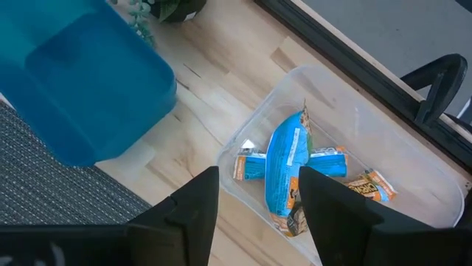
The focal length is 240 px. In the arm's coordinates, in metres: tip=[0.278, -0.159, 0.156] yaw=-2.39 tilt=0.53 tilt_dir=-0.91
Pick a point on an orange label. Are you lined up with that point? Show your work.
Orange label: at (290, 196)
Where the gripper would land: (238, 174)
Gap right in the image ~ 0.047 m
Gap up in the image ~ -0.021 m
Image right, in the arm's axes = (cos(yaw), sin(yaw)) = (cos(-2.39), sin(-2.39)) = (-0.731, -0.683)
Image up, in the arm's axes = (-sin(yaw), cos(yaw)) = (0.683, -0.731)
Move = gap right * image right + gap up * image up = 0.047 * (-0.731, -0.683) + (-0.021) * (0.683, -0.731) = (-0.049, -0.017) m
Target = tip + move = (0.278, -0.159) + (-0.049, -0.017) = (0.229, -0.176) m
Distance to move = sqrt((-0.049)**2 + (-0.017)**2) = 0.052 m
Lined up (within 0.02 m)? 0.052 >= 0.02, so no
